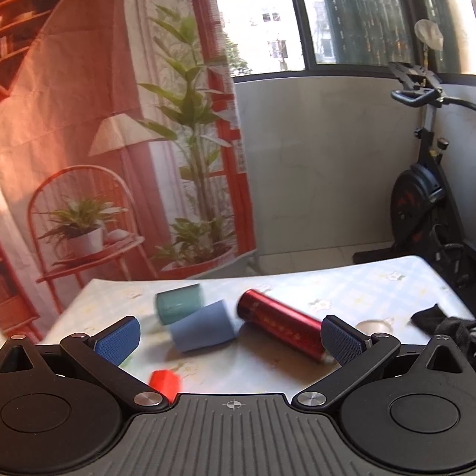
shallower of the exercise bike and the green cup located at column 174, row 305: The green cup.
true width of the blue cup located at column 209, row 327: 6.3 centimetres.
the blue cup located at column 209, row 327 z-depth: 45.2 centimetres.
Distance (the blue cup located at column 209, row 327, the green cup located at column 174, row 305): 10.1 centimetres.
